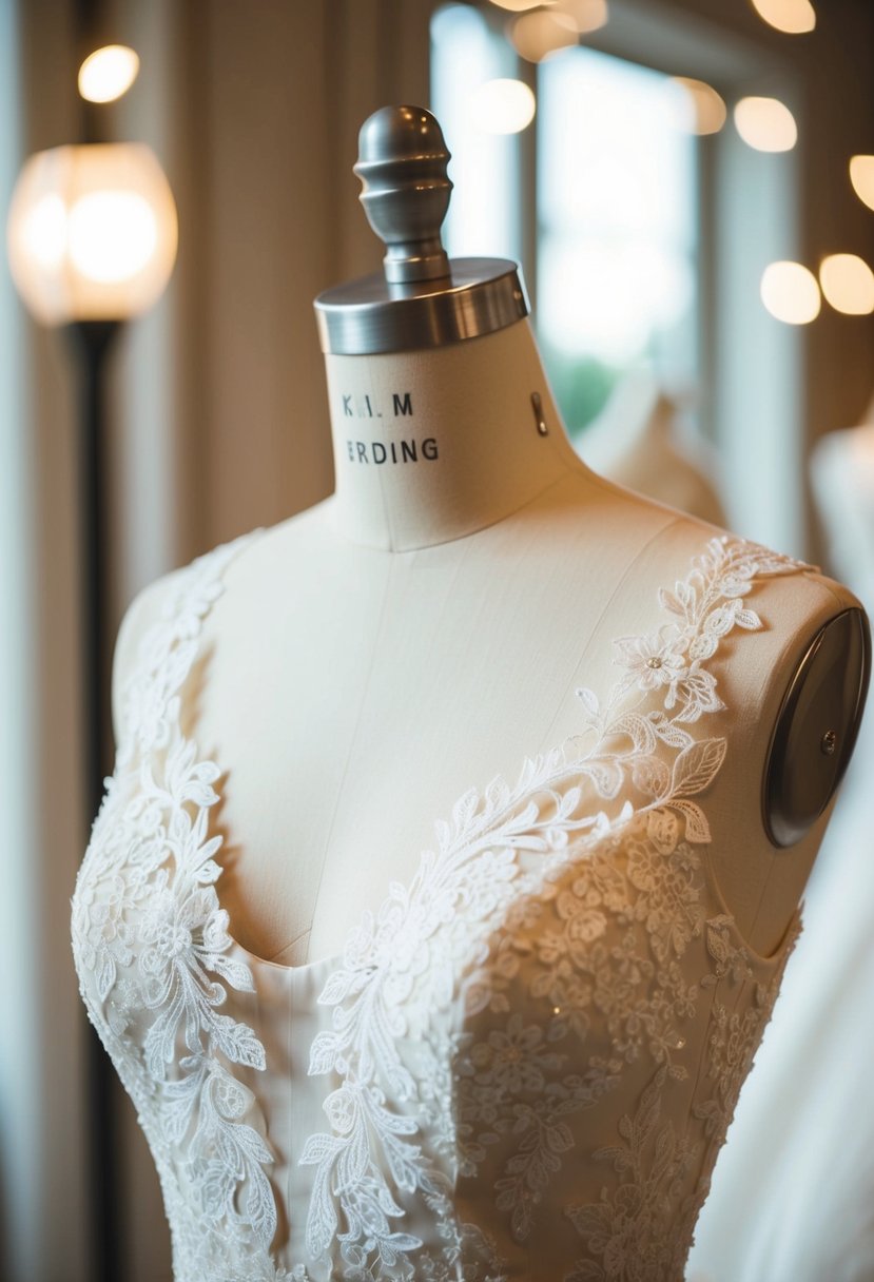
Question: What's the minimum gripper opening that fits around the silver neck cap at x=413, y=253?
Answer: about 11.8 centimetres

Question: In the real world, how wide is the dress form mannequin at x=447, y=641?
Answer: about 37.2 centimetres

Question: The silver neck cap at x=413, y=253 to the shoulder strap at x=171, y=653, how far?
Answer: about 26.9 centimetres

